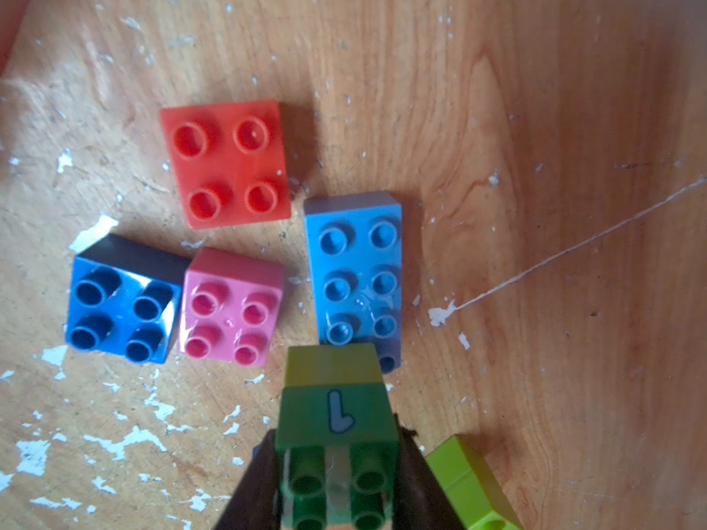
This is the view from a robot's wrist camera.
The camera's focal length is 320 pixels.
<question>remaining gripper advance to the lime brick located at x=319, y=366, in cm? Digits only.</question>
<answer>1.6</answer>
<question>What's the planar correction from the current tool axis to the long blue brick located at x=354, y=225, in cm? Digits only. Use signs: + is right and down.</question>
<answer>(0.4, -5.4)</answer>
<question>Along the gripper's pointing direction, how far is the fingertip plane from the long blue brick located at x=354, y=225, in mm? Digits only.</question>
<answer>34</answer>
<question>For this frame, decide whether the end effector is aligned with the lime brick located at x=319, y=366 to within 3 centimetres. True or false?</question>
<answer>true</answer>
